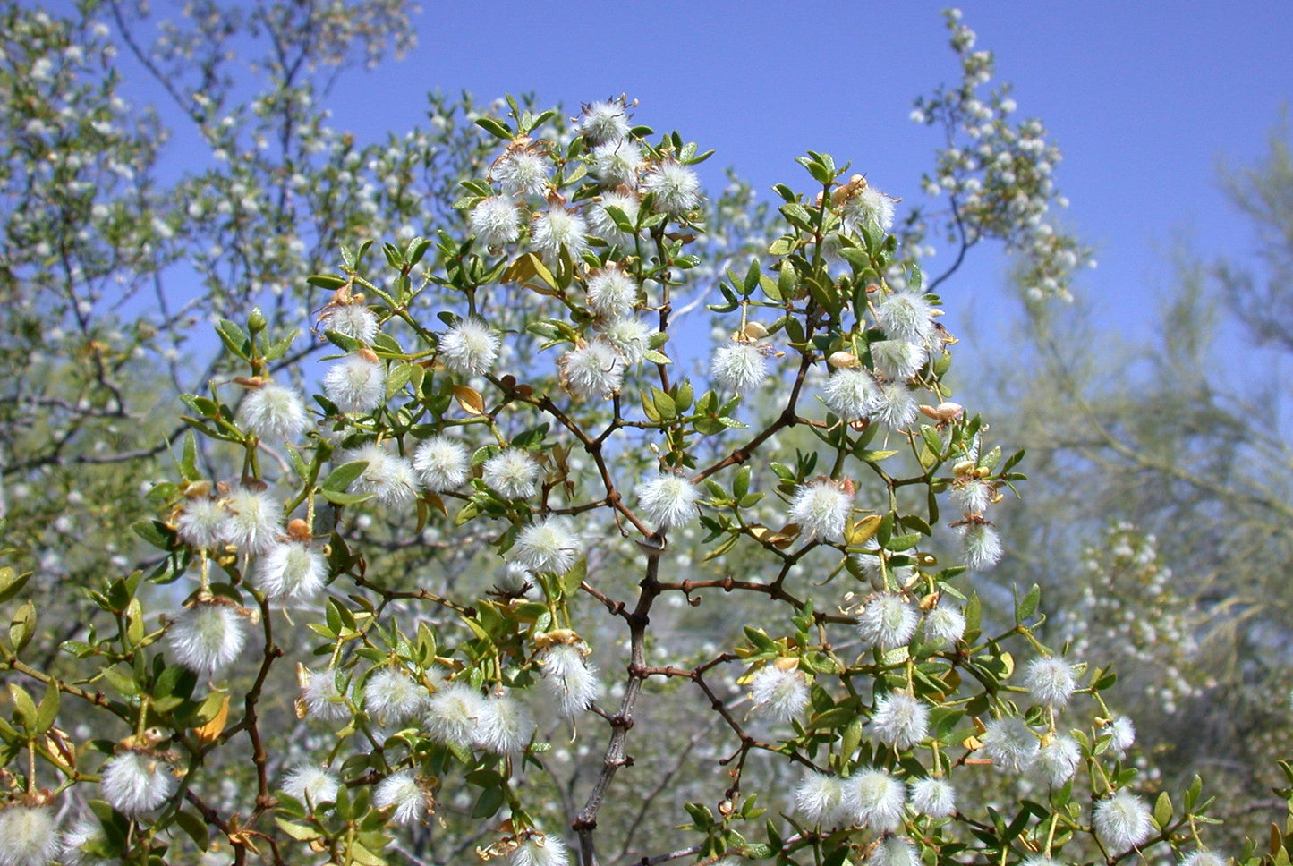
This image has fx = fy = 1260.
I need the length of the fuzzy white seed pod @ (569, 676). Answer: That's around 0.011 metres.
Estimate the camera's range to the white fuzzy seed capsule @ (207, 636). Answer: Approximately 0.166 metres.
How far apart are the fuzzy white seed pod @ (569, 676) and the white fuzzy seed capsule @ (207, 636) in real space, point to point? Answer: Straight line: 0.051 metres.
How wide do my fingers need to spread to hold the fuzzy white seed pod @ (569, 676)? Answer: 0.007 metres wide.
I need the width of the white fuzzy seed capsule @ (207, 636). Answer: About 0.011 metres.
